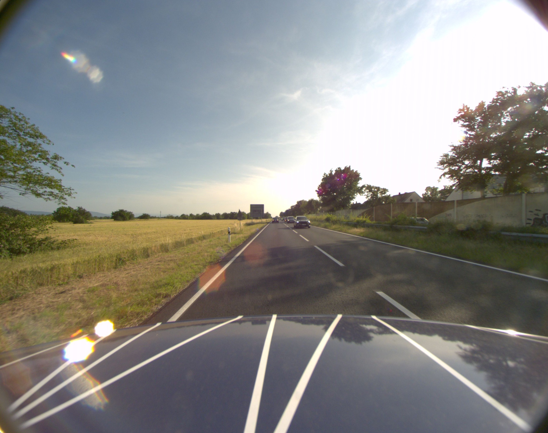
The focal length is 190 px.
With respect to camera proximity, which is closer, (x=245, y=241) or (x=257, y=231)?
(x=245, y=241)

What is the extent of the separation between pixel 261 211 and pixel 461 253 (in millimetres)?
43602

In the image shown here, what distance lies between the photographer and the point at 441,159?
26118 mm

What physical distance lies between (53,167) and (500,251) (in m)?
21.1

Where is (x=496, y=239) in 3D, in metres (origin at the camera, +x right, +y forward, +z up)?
(8.62, 7.49, -0.80)

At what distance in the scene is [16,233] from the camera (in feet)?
31.5

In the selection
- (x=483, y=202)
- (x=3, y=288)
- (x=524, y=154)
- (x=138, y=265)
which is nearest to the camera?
(x=3, y=288)

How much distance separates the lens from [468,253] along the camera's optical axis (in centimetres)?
685

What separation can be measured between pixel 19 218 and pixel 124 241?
557cm

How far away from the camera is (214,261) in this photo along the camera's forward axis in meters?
7.53

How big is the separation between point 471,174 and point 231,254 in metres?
30.4

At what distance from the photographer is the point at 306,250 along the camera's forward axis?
358 inches

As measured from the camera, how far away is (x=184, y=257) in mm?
8387

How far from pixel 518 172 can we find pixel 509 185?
184 centimetres

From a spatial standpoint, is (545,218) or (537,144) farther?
(537,144)

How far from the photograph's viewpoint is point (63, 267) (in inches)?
238

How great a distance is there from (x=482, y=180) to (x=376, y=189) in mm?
25063

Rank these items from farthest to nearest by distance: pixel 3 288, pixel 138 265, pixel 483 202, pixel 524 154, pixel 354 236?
pixel 524 154 → pixel 483 202 → pixel 354 236 → pixel 138 265 → pixel 3 288

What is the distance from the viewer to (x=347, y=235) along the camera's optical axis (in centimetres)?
1511

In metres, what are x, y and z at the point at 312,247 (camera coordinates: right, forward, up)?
(1.96, 10.09, -1.51)

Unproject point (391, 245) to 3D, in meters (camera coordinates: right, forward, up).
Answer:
(5.90, 9.74, -1.37)

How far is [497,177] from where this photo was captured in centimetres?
2291

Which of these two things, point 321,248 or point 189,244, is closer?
point 321,248
